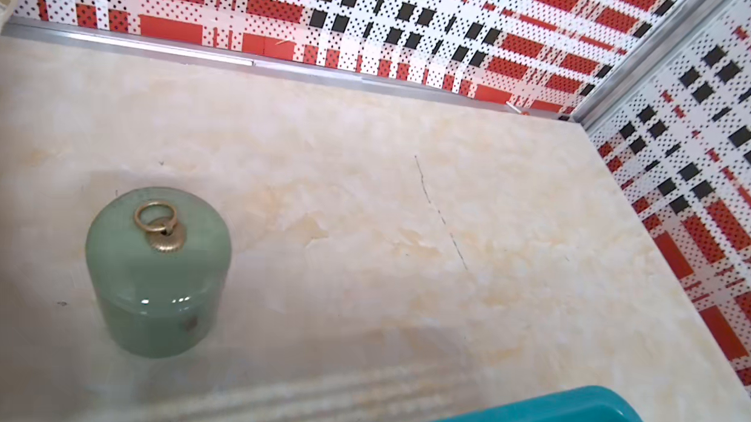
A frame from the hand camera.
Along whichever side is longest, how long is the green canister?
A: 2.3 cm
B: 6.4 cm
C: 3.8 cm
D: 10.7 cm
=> D
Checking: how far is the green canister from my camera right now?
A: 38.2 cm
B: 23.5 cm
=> B
